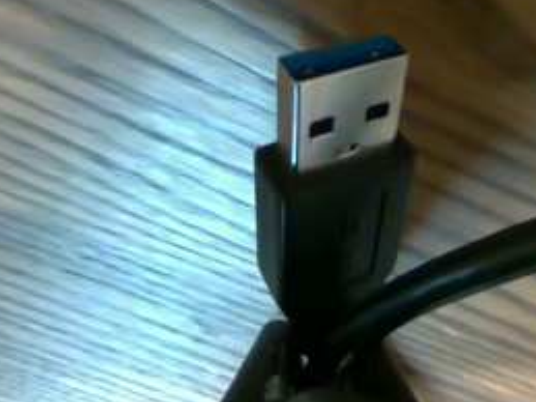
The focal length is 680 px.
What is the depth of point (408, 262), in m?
0.102
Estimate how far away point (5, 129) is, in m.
0.095
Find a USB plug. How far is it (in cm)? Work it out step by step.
Position in the image: (334, 173)
Edge pixels: (258, 189), (409, 185)
Apparent size = √((409 - 258)² + (189 - 185)²) = 151 px
Physical size ≈ 1.8 cm
Depth = focal length × physical size / apparent size = 680 × 1.8 / 151 = 8.1 cm
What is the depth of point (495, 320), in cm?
10.8
